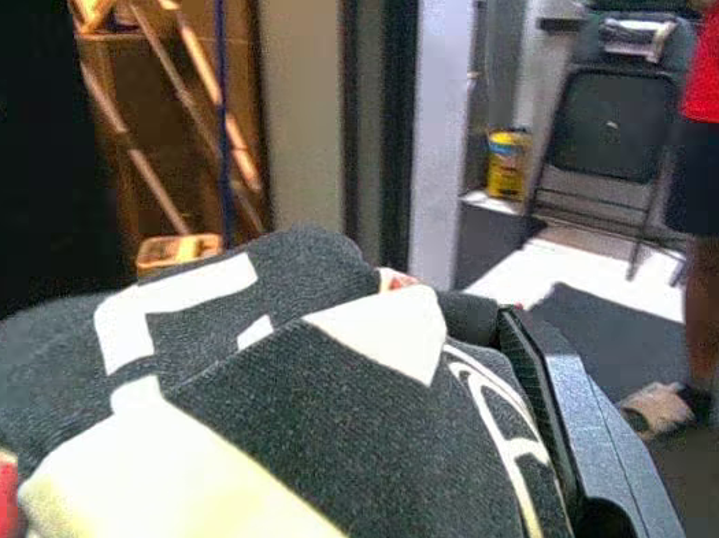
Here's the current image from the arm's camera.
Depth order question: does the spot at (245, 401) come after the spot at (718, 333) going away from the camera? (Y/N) N.
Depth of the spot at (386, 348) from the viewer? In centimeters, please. 6.9 cm.
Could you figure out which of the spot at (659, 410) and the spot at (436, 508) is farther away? The spot at (659, 410).
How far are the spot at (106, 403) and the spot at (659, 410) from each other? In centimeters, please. 130.5 cm.
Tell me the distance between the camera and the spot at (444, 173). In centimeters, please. 118.0 cm.
